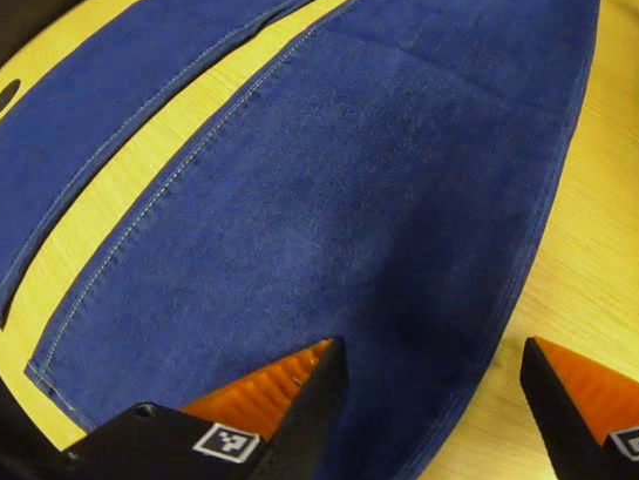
Which is closest to the camera between the spot at (537, 105) and the spot at (610, 407)?
the spot at (610, 407)

Which is closest to the camera between the spot at (568, 181) and the spot at (514, 396)?
the spot at (514, 396)

What is the true 3D distance from the spot at (537, 105) to the spot at (514, 396), in cm?
about 16.0 centimetres

Estimate the camera's range to the spot at (244, 304). In cm, please.
about 14.7 centimetres

What's the depth to the spot at (188, 278), in cm?
about 15.5 centimetres

I want to know how far the spot at (244, 304) is from the spot at (188, 278). In cm, please.
about 2.9 centimetres

What's the range from the camera to the spot at (386, 204), in cm?
about 15.0 centimetres

